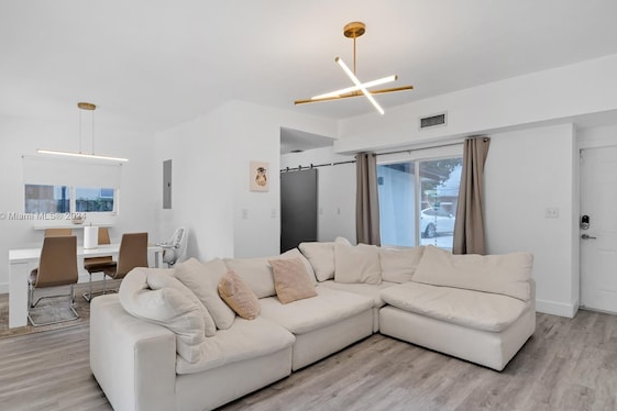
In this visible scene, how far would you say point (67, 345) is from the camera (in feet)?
9.83

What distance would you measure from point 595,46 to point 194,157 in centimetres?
482

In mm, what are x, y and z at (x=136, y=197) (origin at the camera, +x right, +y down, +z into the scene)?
(-3136, -147, 6164)

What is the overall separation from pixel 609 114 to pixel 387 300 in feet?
9.54

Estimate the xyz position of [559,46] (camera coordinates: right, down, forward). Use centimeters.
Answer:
(224, -142, 320)

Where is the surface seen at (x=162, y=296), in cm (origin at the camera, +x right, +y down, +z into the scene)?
(-82, 51, 187)

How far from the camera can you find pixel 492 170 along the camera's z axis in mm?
4468

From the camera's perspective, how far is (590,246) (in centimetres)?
423

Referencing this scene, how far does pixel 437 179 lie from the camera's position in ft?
16.7

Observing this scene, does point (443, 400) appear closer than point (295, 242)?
Yes

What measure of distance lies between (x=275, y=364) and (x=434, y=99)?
382 centimetres

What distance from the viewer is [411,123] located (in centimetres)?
481

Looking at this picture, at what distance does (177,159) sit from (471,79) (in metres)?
4.41

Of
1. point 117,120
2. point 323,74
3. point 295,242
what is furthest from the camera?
point 295,242

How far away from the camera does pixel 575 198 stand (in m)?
4.09

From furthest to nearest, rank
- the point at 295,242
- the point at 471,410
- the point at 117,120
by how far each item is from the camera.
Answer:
the point at 295,242
the point at 117,120
the point at 471,410

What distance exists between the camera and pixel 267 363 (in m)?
2.29

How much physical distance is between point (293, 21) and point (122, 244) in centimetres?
322

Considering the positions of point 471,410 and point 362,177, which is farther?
point 362,177

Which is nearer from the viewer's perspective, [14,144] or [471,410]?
[471,410]

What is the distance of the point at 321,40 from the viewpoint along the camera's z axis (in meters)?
2.95

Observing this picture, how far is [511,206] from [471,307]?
2012mm

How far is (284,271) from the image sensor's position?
10.5ft
